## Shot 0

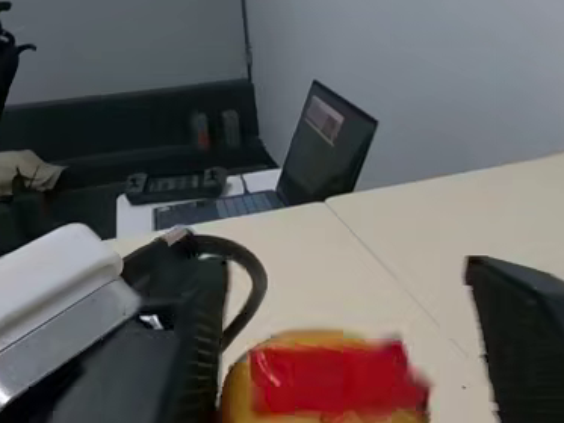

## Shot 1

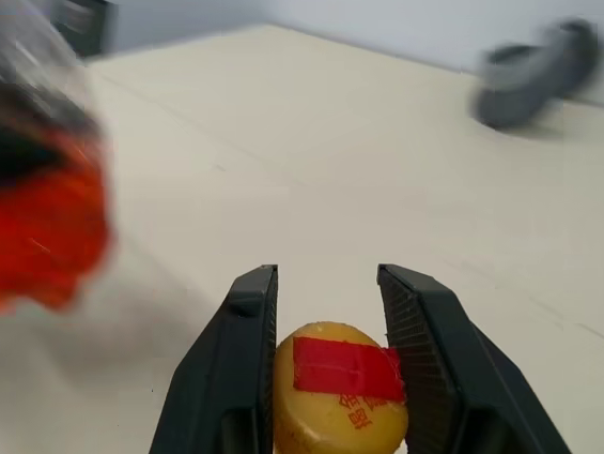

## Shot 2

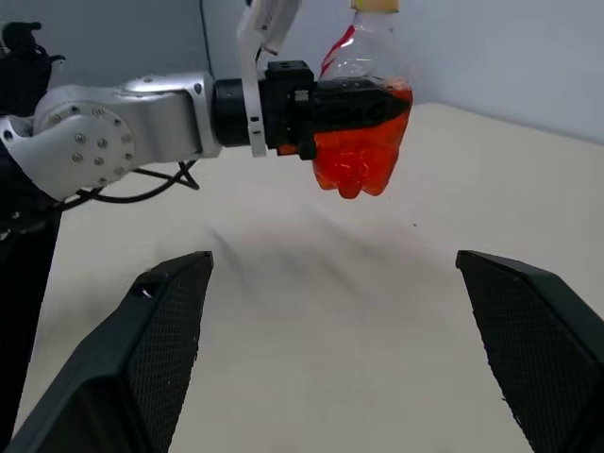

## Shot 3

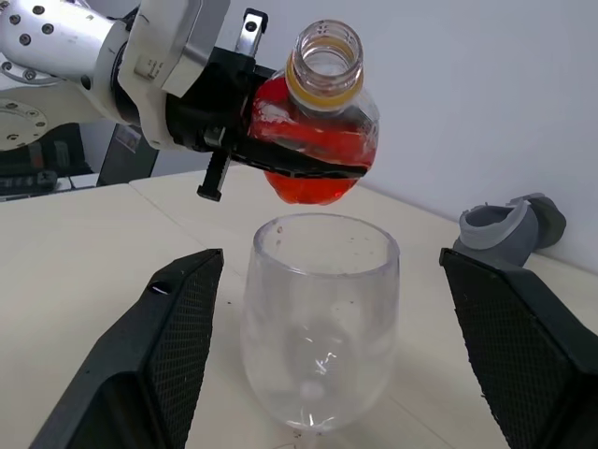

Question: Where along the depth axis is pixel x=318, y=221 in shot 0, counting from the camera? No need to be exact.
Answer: 69 centimeters or so.

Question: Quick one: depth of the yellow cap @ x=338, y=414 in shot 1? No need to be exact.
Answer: The yellow cap @ x=338, y=414 in shot 1 sits about 7 centimeters away.

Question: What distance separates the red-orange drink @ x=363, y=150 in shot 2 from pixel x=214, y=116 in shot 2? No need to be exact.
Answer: 11 centimeters or so.

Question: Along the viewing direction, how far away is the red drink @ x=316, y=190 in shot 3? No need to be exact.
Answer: Roughly 21 centimeters from the viewpoint.

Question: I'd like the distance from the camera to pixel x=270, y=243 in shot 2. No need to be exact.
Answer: Roughly 39 centimeters.

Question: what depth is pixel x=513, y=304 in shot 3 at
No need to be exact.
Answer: The camera is 7 centimeters from pixel x=513, y=304 in shot 3.

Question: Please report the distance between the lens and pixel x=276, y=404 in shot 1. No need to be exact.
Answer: Roughly 7 centimeters from the viewpoint.

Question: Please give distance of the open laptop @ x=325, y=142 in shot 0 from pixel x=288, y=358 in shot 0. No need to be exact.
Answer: Roughly 88 centimeters in a straight line.

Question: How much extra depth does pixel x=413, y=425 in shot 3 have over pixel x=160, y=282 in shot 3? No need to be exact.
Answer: Around 20 centimeters deeper.

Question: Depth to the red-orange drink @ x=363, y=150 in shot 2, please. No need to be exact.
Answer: It's about 28 centimeters away.

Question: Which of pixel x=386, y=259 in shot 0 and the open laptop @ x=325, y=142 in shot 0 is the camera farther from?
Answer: The open laptop @ x=325, y=142 in shot 0 is farther.

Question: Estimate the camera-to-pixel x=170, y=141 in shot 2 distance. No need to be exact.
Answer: 26 centimeters.

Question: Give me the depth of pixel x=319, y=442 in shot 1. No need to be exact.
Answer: I'd say 7 centimeters.

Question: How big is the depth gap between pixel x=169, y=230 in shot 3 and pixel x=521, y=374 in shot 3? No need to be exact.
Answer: Roughly 47 centimeters.

